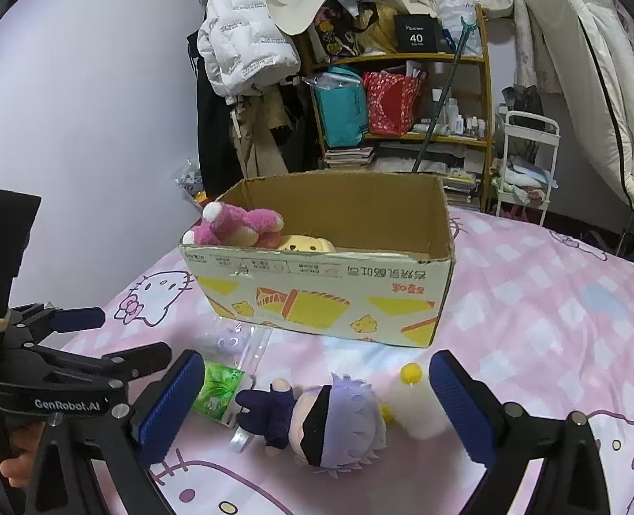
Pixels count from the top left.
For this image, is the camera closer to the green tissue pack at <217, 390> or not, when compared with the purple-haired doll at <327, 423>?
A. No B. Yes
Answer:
A. No
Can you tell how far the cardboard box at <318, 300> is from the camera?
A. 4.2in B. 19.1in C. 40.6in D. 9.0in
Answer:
D. 9.0in
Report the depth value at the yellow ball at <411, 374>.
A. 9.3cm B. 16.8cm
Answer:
B. 16.8cm
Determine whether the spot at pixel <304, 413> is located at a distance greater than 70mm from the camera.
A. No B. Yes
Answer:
B. Yes
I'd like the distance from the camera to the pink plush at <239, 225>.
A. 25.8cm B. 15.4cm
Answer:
A. 25.8cm
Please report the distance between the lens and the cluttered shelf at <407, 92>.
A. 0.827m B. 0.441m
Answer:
A. 0.827m
